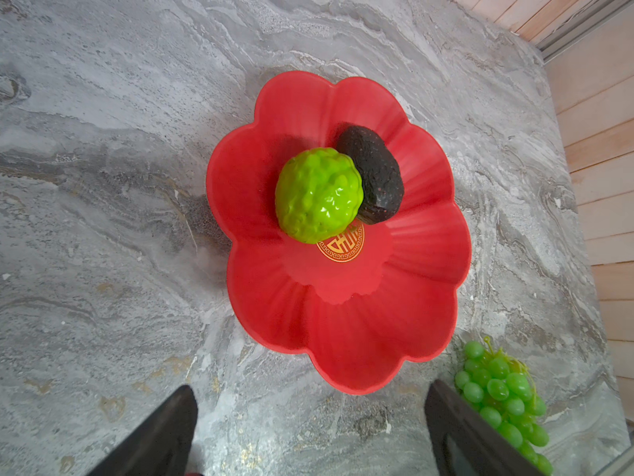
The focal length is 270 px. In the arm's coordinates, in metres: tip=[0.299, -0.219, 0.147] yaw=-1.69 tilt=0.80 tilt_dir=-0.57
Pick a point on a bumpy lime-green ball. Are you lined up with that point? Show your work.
Bumpy lime-green ball: pixel (319, 190)
Where the gripper would land, going straight down: (239, 353)
Gap right in the image ≈ 0.038 m
Gap up in the image ≈ 0.107 m
Image right, in the arm's axes = (cos(yaw), sin(yaw)) = (cos(-1.69), sin(-1.69)) = (-0.119, -0.993)
Image up, in the arm's axes = (-sin(yaw), cos(yaw)) = (0.993, -0.119)
Move = gap right · image right + gap up · image up = 0.038 · (-0.119, -0.993) + 0.107 · (0.993, -0.119) = (0.102, -0.050) m
Target = tip + move = (0.299, -0.219) + (0.102, -0.050) = (0.401, -0.269) m
Length of the move = √(0.102² + (-0.050)²) = 0.114 m
Lined up (within 0.02 m)? 0.114 ≥ 0.02, so no
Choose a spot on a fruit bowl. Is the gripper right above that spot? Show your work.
Fruit bowl: pixel (354, 301)
Where the gripper would land, going straight down: (239, 353)
Gap right in the image ≈ 0.107 m
Gap up in the image ≈ 0.039 m
Image right, in the arm's axes = (cos(yaw), sin(yaw)) = (cos(-1.69), sin(-1.69)) = (-0.119, -0.993)
Image up, in the arm's axes = (-sin(yaw), cos(yaw)) = (0.993, -0.119)
Move = gap right · image right + gap up · image up = 0.107 · (-0.119, -0.993) + 0.039 · (0.993, -0.119) = (0.026, -0.111) m
Target = tip + move = (0.299, -0.219) + (0.026, -0.111) = (0.325, -0.330) m
Length of the move = √(0.026² + (-0.111)²) = 0.114 m
Lined up (within 0.02 m)? 0.114 ≥ 0.02, so no
